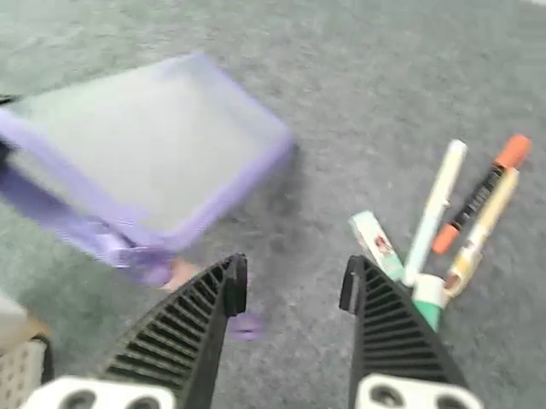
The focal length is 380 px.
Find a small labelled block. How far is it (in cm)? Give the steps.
Position in the image: (373, 239)
Edge pixels: (357, 213), (396, 280)
Size in the image = sqrt((396 - 357)^2 + (280 - 213)^2) = 78 px
True size: about 6.3 cm
Distance = focal length * true size / size in the image = 380 * 6.3 / 78 = 30.7 cm
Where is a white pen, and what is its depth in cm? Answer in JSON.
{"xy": [435, 209], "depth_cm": 33.1}
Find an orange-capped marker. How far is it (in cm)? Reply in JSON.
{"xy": [483, 192], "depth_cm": 34.2}
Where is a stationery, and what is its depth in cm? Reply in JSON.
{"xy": [444, 230], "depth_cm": 32.8}
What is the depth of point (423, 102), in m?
0.377
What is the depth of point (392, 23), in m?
0.412
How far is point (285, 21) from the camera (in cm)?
41.1
